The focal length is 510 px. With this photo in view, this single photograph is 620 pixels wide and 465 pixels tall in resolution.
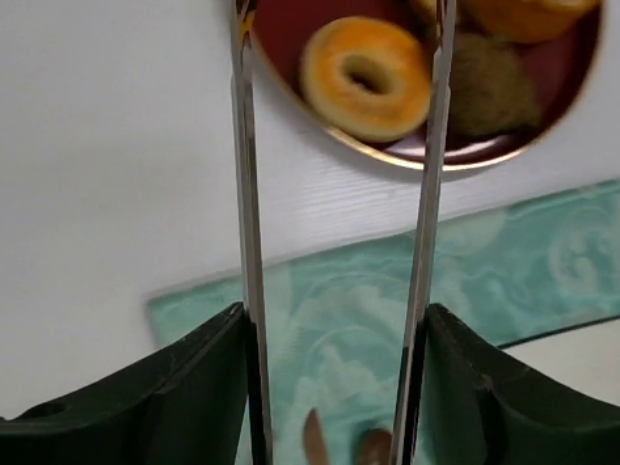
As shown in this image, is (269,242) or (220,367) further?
(269,242)

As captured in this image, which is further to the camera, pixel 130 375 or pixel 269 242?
pixel 269 242

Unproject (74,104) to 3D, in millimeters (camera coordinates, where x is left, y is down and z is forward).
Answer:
(160, -87, 368)

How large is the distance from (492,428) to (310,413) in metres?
0.317

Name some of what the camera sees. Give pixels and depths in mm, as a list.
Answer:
- red plate (312, 1): 396 mm
- bread (366, 77): 369 mm

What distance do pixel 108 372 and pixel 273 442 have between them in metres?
0.122

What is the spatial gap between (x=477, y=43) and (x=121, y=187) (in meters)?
0.263

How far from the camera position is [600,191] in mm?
406

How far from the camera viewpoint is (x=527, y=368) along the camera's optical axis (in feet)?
0.291

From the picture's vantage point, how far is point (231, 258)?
37.1 centimetres

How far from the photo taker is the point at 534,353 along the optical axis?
0.378 m

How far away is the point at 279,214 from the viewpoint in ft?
1.243

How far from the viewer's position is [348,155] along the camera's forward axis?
39.0 centimetres

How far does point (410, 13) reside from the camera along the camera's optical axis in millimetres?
405

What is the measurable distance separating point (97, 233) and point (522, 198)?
321 millimetres

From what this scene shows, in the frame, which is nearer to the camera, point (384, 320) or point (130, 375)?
point (130, 375)

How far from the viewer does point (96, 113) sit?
1.212 ft

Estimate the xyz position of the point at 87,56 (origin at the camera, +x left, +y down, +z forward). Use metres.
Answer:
(0.153, -0.121, 0.372)
